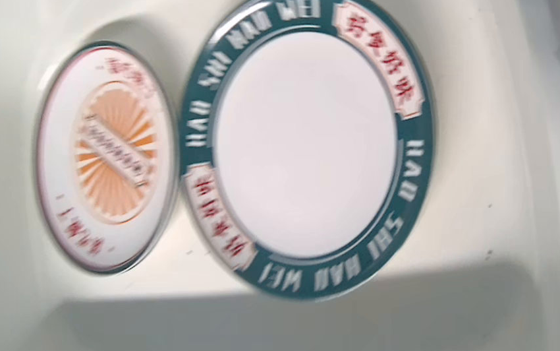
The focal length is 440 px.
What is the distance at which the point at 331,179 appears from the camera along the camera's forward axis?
0.940 feet

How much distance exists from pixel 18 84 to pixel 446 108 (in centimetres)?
38.5

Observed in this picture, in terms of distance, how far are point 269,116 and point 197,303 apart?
0.15 meters

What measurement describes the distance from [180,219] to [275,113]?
12.0 centimetres

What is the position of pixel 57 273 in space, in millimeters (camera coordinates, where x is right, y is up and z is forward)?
(-214, -86, 454)

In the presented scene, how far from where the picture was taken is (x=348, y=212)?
0.903 feet

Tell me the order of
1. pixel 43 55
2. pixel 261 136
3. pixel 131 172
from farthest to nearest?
pixel 43 55 → pixel 131 172 → pixel 261 136

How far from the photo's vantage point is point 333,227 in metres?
0.28

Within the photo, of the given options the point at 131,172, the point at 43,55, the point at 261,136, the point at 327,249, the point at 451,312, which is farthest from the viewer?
the point at 43,55

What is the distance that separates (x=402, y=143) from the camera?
246mm

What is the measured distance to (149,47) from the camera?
1.210 feet

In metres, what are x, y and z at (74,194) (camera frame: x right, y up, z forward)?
(-0.184, -0.014, 0.415)

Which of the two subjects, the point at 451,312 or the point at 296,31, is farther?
the point at 296,31

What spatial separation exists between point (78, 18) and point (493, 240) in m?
0.36

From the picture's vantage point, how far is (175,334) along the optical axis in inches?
14.62

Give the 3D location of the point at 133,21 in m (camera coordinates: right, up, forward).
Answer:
(-0.123, 0.123, 0.375)

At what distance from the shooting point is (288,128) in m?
0.30

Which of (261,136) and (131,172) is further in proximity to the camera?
(131,172)

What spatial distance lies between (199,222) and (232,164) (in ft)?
0.14

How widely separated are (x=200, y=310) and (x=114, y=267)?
0.262ft

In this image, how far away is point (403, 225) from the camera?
24.5cm

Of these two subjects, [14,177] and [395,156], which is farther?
[14,177]

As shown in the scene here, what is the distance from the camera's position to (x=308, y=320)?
30.6 centimetres
